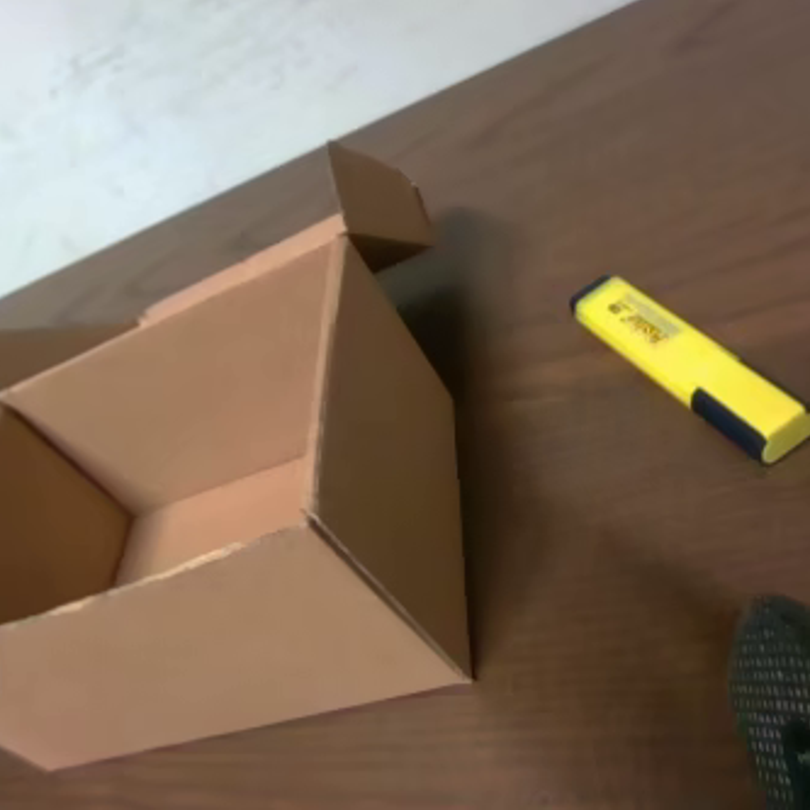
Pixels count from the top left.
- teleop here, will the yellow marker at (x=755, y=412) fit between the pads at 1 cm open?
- No
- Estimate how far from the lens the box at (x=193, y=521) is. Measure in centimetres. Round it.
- Roughly 39 cm.
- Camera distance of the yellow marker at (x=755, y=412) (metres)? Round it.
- The camera is 0.25 m from the yellow marker at (x=755, y=412).
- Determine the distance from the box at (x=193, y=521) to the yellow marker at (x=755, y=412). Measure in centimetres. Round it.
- 26 cm
